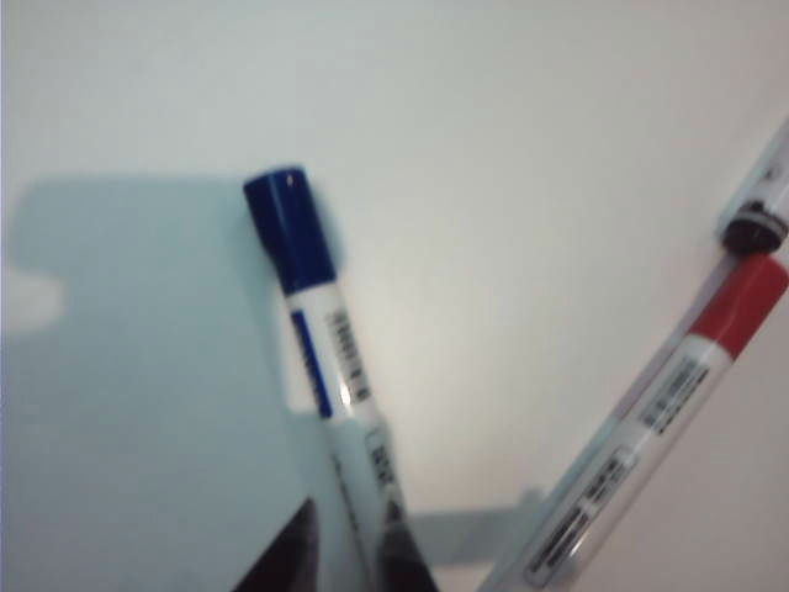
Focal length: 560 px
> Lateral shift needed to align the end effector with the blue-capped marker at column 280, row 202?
left: 2.3 centimetres
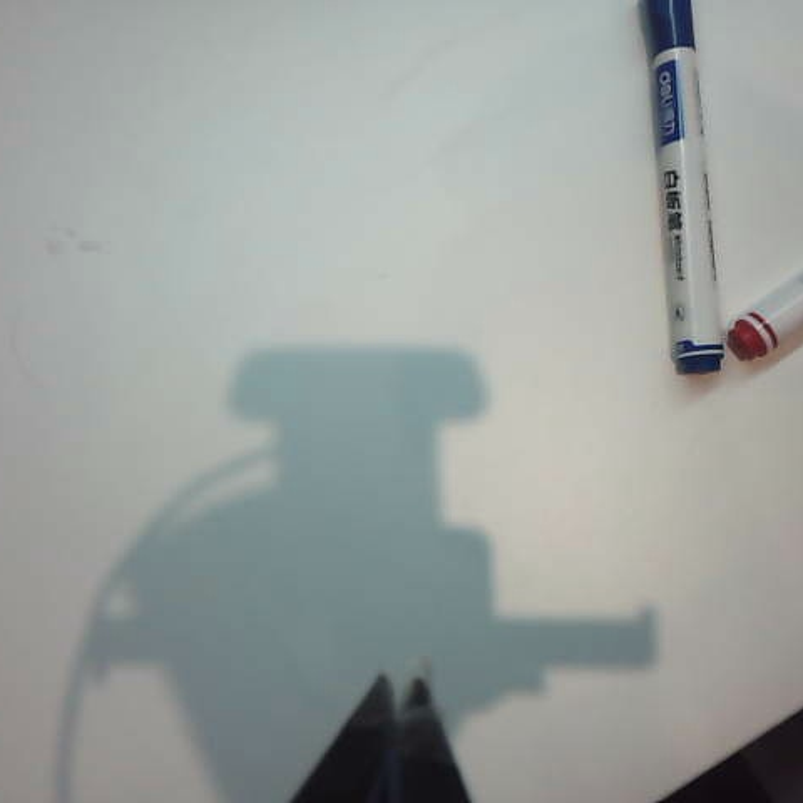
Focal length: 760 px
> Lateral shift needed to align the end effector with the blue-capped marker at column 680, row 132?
right: 7.9 centimetres
